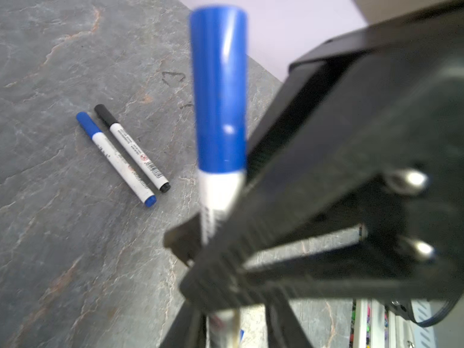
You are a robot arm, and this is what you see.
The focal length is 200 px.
1. From the camera's view, the black cap at (104, 114) is on which side of the blue pen cap at (218, 24): right or left?
left
2. A box must be placed so both the black cap at (104, 114) and the blue pen cap at (218, 24) are to its left in the image. Which one should it sit just beside, the black cap at (104, 114) or the blue pen cap at (218, 24)?
the blue pen cap
3. Which of the gripper's sides, right or left, faces the white marker pen at (140, 188) from the wrist camera's view?
left
4. In top-left-origin pixel coordinates, is the y of the white marker pen at (140, 188) minus the y of the blue pen cap at (218, 24) positive or negative?
positive
5. For someone looking through this camera's viewfinder, is the white marker pen at (140, 188) on their left or right?
left
6. If the camera may only move in a straight line, which of the blue pen cap at (218, 24) or the black cap at (104, 114) is the longer trip to bump?
the black cap
